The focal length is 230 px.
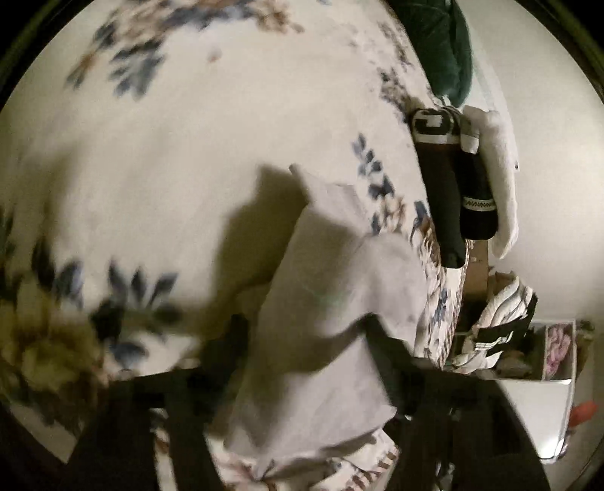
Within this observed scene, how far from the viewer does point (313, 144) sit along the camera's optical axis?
0.593 feet

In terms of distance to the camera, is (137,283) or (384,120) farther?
(384,120)

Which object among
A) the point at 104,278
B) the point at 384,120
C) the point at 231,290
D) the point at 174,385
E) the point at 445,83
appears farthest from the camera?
the point at 445,83

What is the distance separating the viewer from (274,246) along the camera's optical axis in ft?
0.521

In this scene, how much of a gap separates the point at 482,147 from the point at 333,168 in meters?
0.337

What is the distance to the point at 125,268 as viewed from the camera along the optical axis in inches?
3.78

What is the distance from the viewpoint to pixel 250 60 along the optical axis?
0.129m

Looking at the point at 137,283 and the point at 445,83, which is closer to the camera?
the point at 137,283

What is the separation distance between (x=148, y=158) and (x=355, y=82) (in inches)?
9.72

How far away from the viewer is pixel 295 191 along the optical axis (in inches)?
6.64

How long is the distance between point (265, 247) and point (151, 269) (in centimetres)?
7.5

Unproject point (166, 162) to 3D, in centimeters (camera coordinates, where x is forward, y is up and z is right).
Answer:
(10.6, 5.2, -7.6)

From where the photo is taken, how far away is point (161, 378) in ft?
0.208

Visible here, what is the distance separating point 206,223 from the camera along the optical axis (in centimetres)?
12.7

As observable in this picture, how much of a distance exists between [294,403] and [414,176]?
1.192 ft

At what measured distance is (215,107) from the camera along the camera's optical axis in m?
0.120

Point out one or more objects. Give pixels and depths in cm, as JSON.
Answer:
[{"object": "floral bedspread", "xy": [170, 151], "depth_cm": 10.7}, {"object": "pale grey garment", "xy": [332, 302], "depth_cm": 11.1}]

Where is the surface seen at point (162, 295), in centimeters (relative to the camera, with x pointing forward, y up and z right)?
(11.1, -2.2, -7.7)
